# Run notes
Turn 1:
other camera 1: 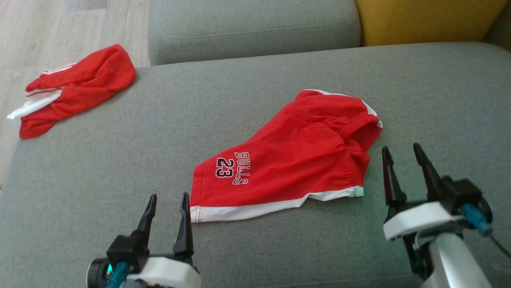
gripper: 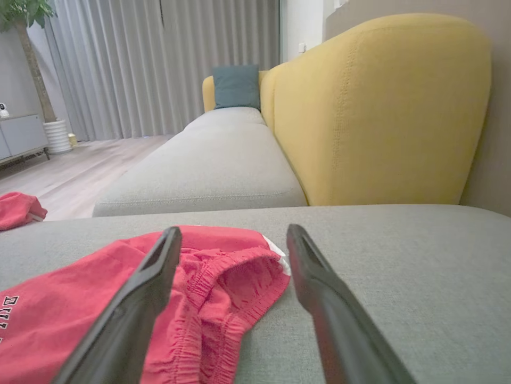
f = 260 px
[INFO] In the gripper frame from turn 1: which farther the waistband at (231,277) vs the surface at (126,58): the surface at (126,58)
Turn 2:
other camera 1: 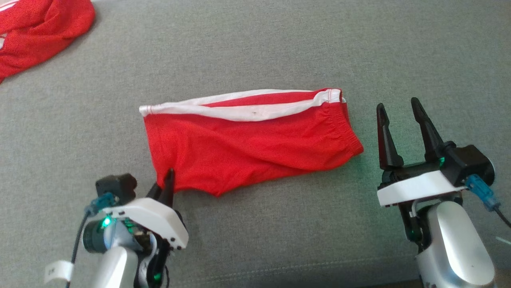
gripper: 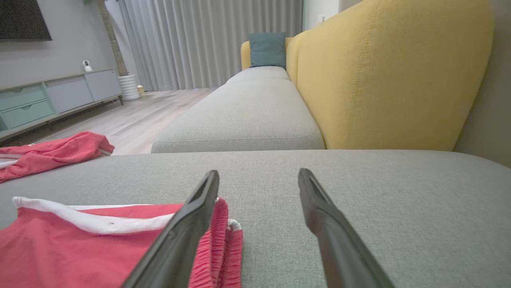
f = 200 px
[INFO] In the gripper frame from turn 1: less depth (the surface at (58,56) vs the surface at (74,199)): the surface at (74,199)
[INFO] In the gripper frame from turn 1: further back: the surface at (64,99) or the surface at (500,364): the surface at (64,99)
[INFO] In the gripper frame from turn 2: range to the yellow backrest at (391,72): 0.41 metres
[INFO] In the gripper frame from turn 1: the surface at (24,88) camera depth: 2.81 metres
